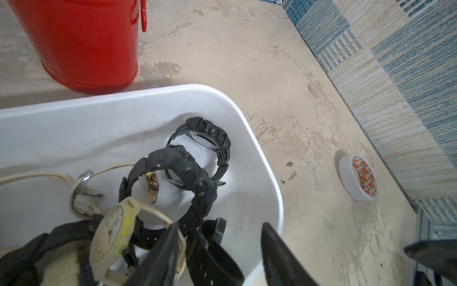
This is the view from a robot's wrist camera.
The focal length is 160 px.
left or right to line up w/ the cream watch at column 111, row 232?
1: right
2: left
2
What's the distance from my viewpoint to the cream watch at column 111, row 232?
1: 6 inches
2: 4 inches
2
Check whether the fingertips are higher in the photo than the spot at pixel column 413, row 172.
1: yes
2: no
2
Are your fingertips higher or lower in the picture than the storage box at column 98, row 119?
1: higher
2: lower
2
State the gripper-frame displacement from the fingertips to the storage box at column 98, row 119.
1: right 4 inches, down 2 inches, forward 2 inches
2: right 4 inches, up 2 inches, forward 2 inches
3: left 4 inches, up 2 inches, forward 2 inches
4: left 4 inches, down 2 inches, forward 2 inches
3
